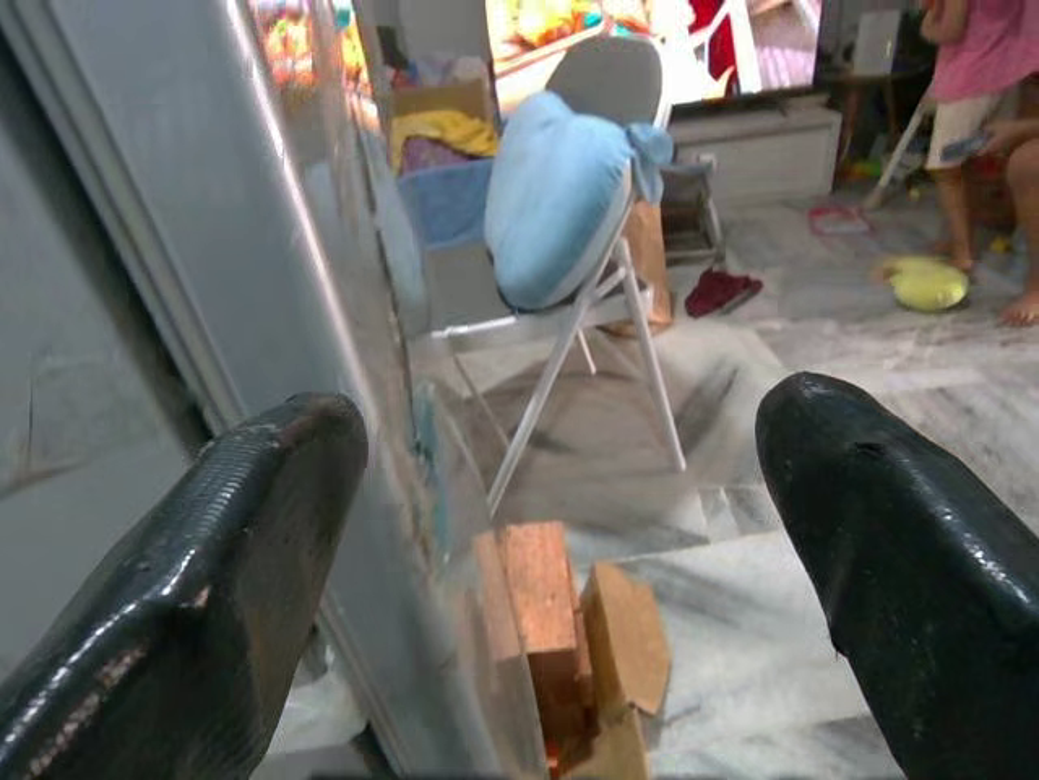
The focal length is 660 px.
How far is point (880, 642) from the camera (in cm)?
7.2
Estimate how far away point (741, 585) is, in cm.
104.8
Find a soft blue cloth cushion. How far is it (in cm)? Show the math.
Pixel: (557, 177)
Edges: (524, 310), (577, 114)
Span in the image = √((577 - 524)² + (310 - 114)²) = 203 px
Real span ≈ 30.4 cm
Distance from the camera = focal length · real span / span in the image = 660 · 30.4 / 203 = 98.8 cm
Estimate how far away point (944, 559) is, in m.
0.062
